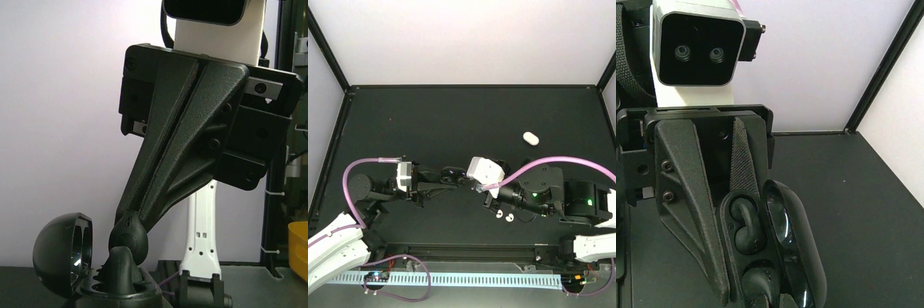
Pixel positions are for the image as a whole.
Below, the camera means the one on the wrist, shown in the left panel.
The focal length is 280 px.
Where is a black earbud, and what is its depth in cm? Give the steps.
Pixel: (129, 239)
Edges: (114, 226), (148, 244)
Size in pixels = sqrt((148 - 114)^2 + (244 - 226)^2) = 38 px
Real size ≈ 1.6 cm
Distance = focal length * real size / size in pixels = 280 * 1.6 / 38 = 11.8 cm
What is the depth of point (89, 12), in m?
0.696
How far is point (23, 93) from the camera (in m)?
0.736
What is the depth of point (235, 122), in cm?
16.1
